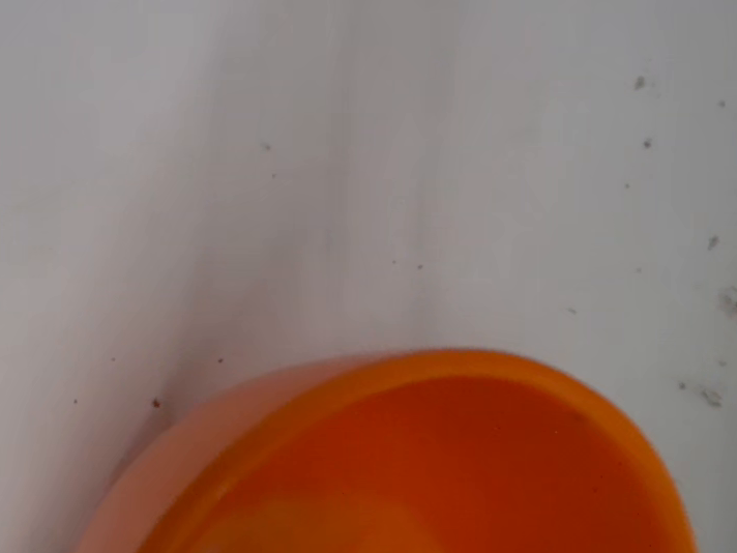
Tell me how far into the scene point [715, 548] sits, measured from the camera.
A. 18 in B. 10 in
B
Point [410, 225] or point [639, 142]: which one is farther away from the camera?
A. point [639, 142] B. point [410, 225]
A
is point [627, 114] closer than 20 in to the camera
A. Yes B. No
A
